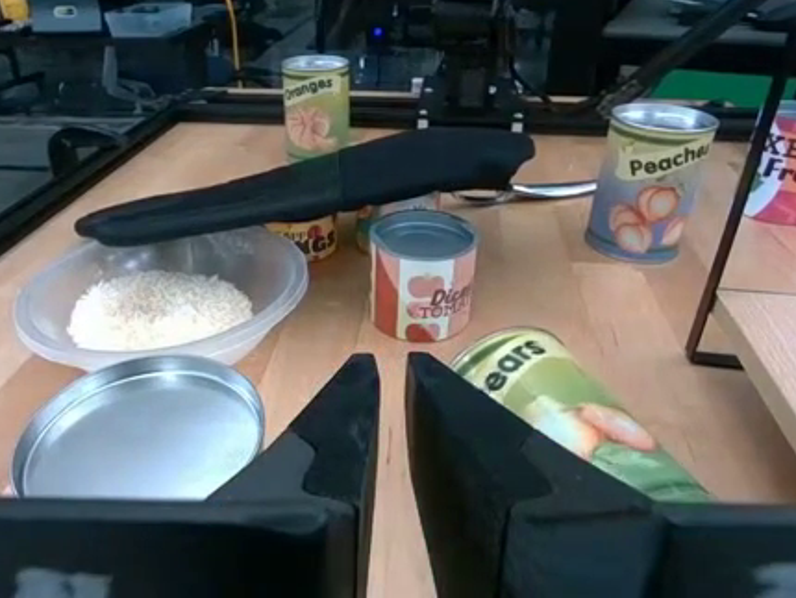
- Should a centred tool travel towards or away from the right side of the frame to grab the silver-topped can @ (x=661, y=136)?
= towards
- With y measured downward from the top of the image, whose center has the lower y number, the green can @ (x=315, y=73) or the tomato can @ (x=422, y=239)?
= the green can
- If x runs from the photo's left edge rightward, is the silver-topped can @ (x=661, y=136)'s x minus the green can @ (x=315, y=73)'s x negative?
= no
